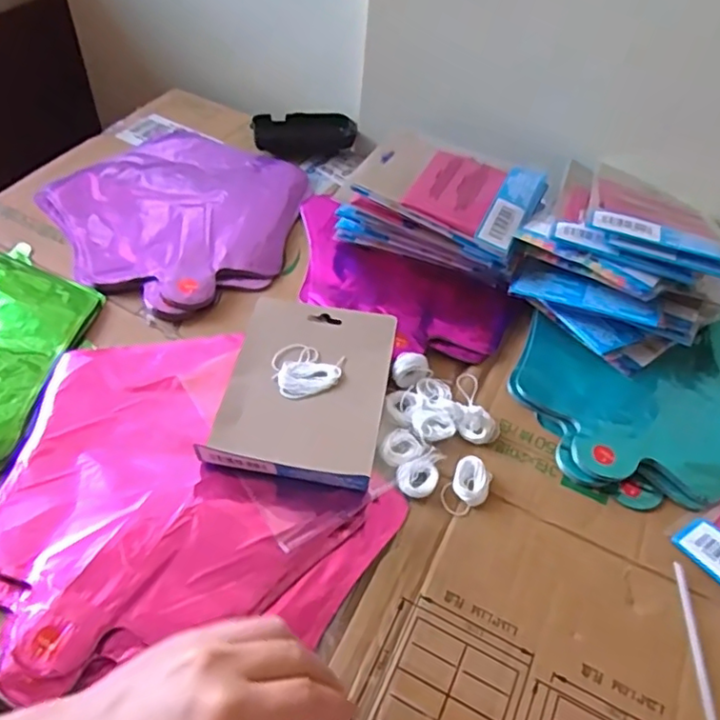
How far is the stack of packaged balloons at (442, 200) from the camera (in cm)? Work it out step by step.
Endpoints: (348, 178), (520, 228)
True span ≈ 16.2 cm
Span in the image = √((520 - 348)² + (228 - 178)²) = 179 px
Focal length ≈ 620 px
Depth = focal length × true span / span in the image = 620 × 16.2 / 179 = 56.1 cm
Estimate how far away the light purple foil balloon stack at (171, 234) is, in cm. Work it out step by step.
Endpoints: (35, 195), (305, 195)
True span ≈ 25.2 cm
Span in the image = 305 - 35 = 270 px
Depth = focal length × true span / span in the image = 620 × 25.2 / 270 = 57.9 cm
